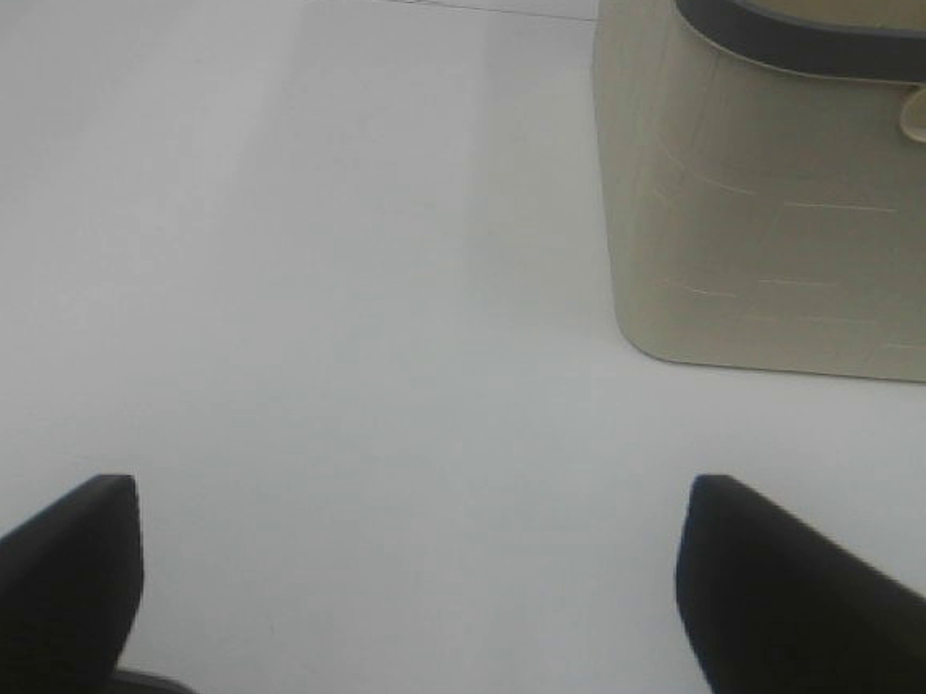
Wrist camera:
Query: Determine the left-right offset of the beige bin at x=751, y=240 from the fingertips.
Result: Best guess: 6.2 in to the right.
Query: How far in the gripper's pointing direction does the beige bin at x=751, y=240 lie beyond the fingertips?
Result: Still 9.7 in.
